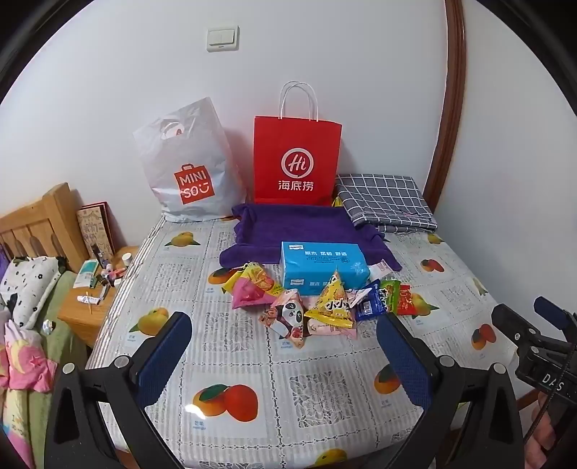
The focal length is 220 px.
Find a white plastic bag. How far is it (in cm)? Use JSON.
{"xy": [191, 171], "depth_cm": 48.6}
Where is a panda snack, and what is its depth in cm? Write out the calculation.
Location: (283, 318)
Edge pixels: (279, 334), (302, 302)
Size in pixels = √((302 − 279)² + (334 − 302)²) = 39 px
Real size ≈ 5.6 cm
Depth = focal length × real size ÷ size in pixels = 220 × 5.6 ÷ 39 = 31.6 cm
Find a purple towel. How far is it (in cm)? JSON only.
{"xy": [261, 228], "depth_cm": 55.7}
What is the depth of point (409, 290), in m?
0.395
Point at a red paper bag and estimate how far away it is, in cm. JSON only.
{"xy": [295, 152], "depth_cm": 52.8}
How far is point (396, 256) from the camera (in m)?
0.508
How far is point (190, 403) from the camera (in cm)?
21.5
